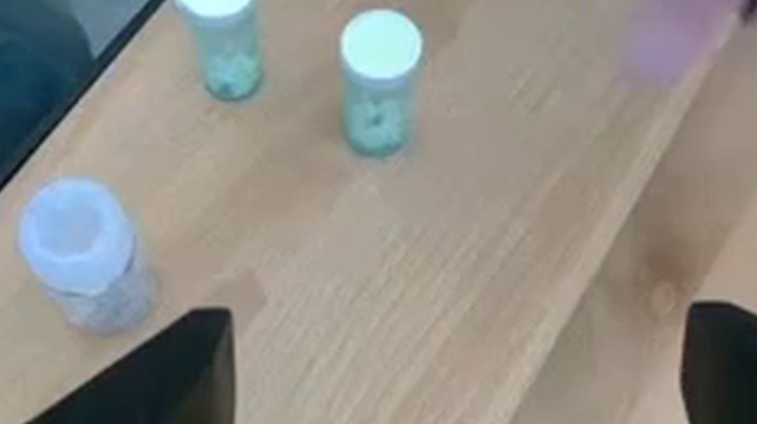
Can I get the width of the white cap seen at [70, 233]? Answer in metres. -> ~0.032 metres.
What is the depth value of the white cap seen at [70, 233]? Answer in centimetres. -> ~30.9 centimetres.
